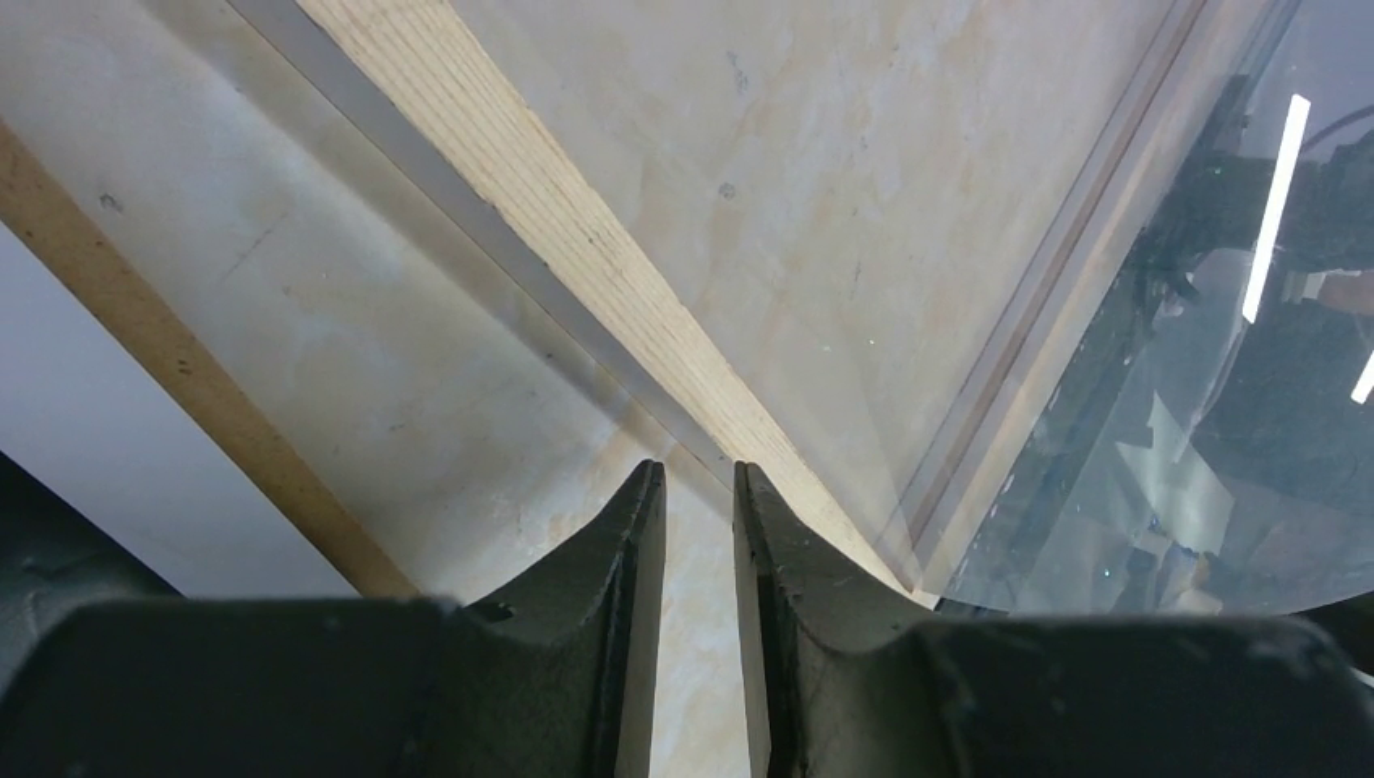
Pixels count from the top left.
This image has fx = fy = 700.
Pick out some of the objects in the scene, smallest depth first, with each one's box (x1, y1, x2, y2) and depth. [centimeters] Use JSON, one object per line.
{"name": "wooden strip", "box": [0, 122, 416, 596], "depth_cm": 8.2}
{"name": "white board", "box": [0, 227, 355, 598], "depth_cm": 8.8}
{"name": "wooden strip", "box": [298, 0, 904, 592], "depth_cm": 9.8}
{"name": "wooden strip", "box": [878, 0, 1205, 561], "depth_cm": 32.0}

